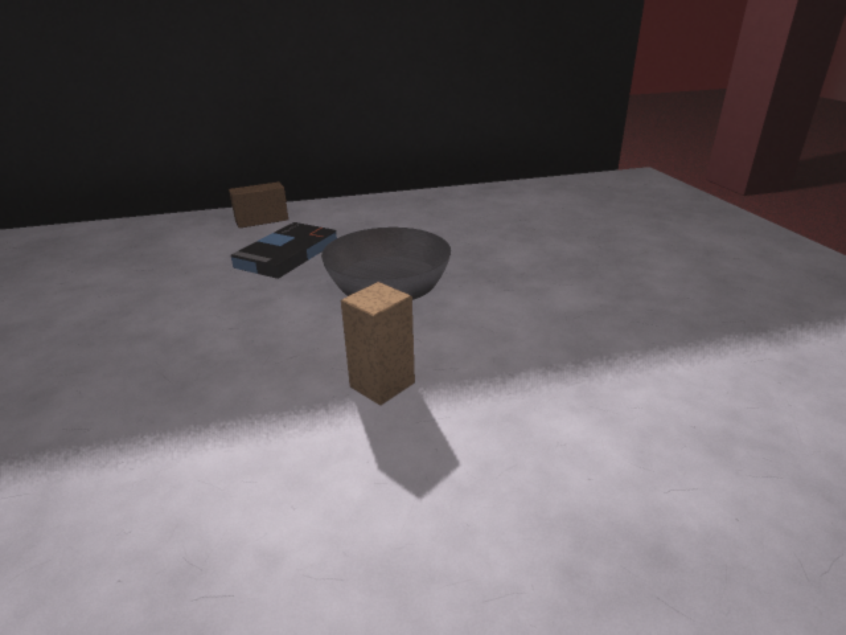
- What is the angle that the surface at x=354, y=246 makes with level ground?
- 67 deg
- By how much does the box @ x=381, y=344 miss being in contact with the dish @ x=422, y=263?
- 3.1 inches
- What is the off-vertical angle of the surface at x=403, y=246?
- 26 deg
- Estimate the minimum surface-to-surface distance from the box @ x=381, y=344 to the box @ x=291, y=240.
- 7.1 inches
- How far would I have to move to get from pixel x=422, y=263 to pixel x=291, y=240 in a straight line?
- 5.4 inches
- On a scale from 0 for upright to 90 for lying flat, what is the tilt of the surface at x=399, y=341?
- 0 deg
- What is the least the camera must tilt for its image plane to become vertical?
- 30 deg
